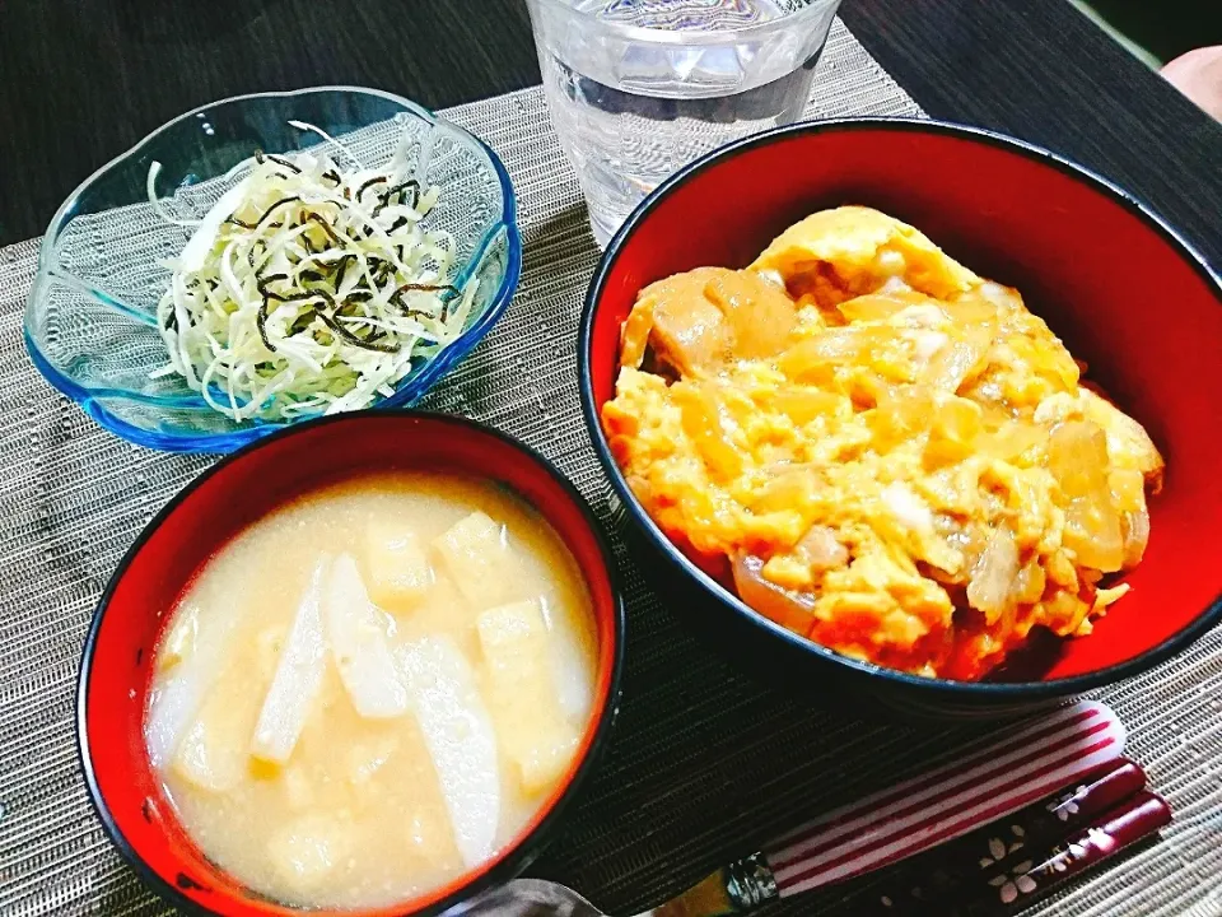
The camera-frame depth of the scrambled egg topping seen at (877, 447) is 290 mm.
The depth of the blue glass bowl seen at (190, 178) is 402 mm.
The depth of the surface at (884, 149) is 326 mm.
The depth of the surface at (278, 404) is 356 mm.
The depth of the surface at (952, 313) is 314 mm.
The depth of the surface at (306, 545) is 307 mm.
